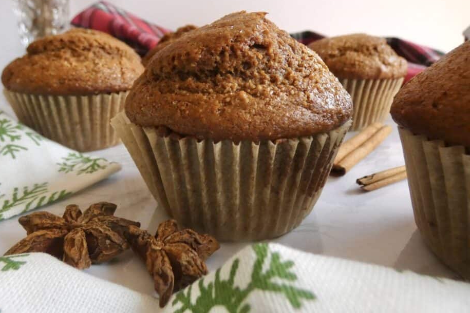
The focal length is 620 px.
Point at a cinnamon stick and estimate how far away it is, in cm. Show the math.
Pixel: (360, 151)
Edges: (333, 174), (390, 127)
Size in the image = √((390 − 333)² + (174 − 127)²) = 74 px
Actual size ≈ 3.0 cm
Distance = focal length × actual size ÷ size in the image = 620 × 3.0 ÷ 74 = 25.1 cm
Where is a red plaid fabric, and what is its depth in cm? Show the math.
Pixel: (153, 35)
Edges: (71, 22), (439, 56)
Size in the image = √((439 − 71)² + (56 − 22)²) = 370 px
Actual size ≈ 22.6 cm
Distance = focal length × actual size ÷ size in the image = 620 × 22.6 ÷ 370 = 37.9 cm
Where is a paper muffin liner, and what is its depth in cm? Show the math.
Pixel: (233, 179)
Edges: (139, 168), (320, 187)
Size in the image = √((320 − 139)² + (187 − 168)²) = 182 px
Actual size ≈ 5.5 cm
Distance = focal length × actual size ÷ size in the image = 620 × 5.5 ÷ 182 = 18.7 cm
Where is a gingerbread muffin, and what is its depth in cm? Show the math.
Pixel: (236, 128)
Edges: (228, 16), (245, 239)
Size in the image = √((245 − 228)² + (239 − 16)²) = 224 px
Actual size ≈ 6.6 cm
Distance = focal length × actual size ÷ size in the image = 620 × 6.6 ÷ 224 = 18.3 cm
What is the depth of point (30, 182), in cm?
21.3
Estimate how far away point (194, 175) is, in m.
0.186
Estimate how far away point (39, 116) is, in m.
0.267
